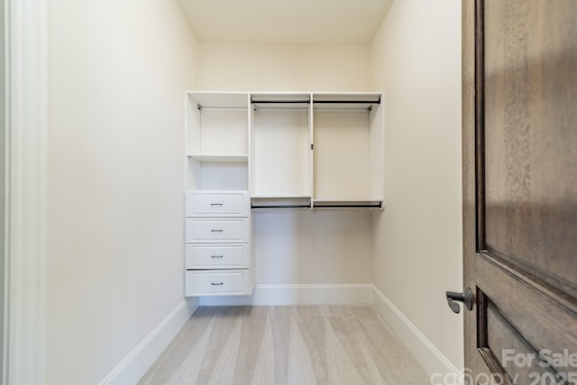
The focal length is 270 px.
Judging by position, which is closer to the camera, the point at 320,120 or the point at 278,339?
the point at 278,339

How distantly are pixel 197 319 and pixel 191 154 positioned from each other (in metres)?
1.43

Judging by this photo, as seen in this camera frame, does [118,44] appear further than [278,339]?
No

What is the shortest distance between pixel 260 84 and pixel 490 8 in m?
2.22

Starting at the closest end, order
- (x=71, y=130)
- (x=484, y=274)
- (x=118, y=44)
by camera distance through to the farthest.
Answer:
(x=484, y=274)
(x=71, y=130)
(x=118, y=44)

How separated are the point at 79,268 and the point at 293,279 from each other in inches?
72.8

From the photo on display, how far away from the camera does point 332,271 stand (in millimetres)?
2629

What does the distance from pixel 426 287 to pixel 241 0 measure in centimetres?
242

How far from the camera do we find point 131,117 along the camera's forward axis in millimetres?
1512

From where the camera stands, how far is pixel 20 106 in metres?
0.86

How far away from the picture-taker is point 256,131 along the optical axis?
8.64ft

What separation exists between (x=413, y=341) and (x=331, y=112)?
202 centimetres

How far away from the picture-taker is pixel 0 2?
843mm

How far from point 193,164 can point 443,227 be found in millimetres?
2033

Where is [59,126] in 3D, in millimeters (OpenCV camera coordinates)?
(-870, -248, 1033)

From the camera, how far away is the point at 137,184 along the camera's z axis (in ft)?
5.10

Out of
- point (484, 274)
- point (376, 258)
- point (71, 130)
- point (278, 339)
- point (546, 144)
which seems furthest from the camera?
point (376, 258)

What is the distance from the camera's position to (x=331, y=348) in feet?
5.99

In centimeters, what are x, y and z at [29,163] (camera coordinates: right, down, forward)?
(-85, -9, 88)

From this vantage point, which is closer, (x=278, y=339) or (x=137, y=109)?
(x=137, y=109)

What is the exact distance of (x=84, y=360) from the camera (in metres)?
1.13

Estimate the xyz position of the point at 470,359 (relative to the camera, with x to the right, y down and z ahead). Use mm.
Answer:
(496, 455, 712)

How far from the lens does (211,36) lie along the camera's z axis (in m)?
2.57
